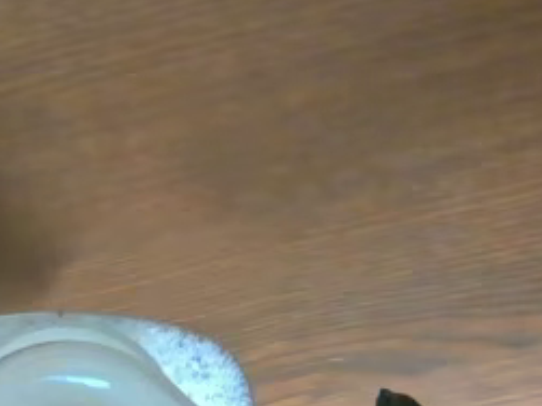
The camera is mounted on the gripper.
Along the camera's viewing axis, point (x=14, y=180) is 325 mm out.
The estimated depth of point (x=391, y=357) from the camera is 333 mm.
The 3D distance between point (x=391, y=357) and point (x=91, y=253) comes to 144 mm.
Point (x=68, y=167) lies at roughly 330 mm from the camera.
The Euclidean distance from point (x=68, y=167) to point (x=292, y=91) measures 116 mm.
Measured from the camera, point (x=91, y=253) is 323 mm away.
